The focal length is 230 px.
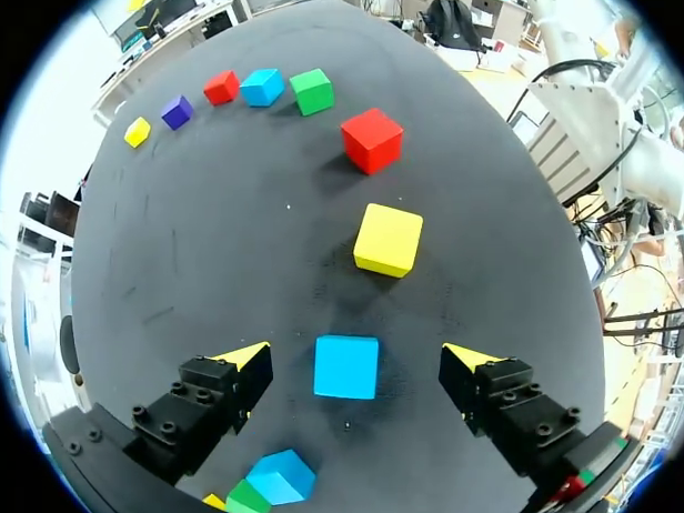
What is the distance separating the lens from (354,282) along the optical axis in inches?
5.54

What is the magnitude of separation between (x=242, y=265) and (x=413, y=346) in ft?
0.405

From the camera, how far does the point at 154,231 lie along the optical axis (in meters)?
0.174

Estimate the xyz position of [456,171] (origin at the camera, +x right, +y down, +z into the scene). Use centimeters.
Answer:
(8.5, -6.4, 15.1)

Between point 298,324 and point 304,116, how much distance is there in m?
0.174

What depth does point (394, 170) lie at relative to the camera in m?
0.157

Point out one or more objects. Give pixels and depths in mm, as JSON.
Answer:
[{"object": "blue cube", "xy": [346, 368], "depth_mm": 103}]

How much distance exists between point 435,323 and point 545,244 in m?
0.111

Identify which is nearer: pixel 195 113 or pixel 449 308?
pixel 449 308

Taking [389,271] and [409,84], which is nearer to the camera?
[389,271]

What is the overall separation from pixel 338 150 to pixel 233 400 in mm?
171

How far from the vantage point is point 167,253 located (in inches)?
6.49

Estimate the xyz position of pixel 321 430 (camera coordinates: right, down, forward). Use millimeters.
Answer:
(-15, 110, 119)

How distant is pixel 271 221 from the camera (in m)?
0.158

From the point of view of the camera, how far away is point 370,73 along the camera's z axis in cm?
19.2

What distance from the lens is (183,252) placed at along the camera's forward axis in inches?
6.40

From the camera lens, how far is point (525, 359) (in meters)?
0.111

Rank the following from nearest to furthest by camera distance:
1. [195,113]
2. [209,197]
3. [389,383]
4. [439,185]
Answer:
[389,383], [439,185], [209,197], [195,113]
